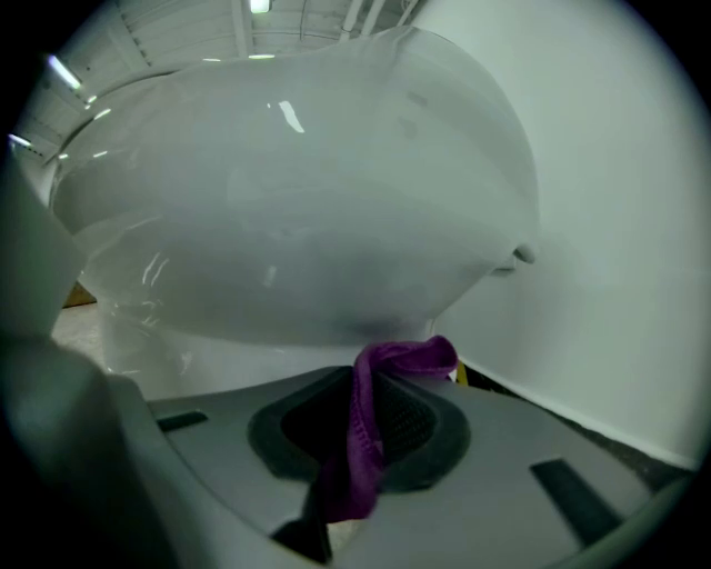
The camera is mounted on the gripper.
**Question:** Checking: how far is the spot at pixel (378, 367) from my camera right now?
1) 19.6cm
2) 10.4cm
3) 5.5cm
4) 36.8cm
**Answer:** 2)

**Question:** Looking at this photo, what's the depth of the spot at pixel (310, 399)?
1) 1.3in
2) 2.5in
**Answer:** 2)

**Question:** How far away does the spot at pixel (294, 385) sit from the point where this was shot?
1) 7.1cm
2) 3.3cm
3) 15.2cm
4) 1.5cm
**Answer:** 1)

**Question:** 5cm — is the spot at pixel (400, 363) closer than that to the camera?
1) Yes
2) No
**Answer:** 2)

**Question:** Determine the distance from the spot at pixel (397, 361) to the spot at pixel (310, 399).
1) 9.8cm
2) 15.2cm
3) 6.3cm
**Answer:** 3)

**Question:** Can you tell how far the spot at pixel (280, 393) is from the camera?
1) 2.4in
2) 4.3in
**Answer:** 1)

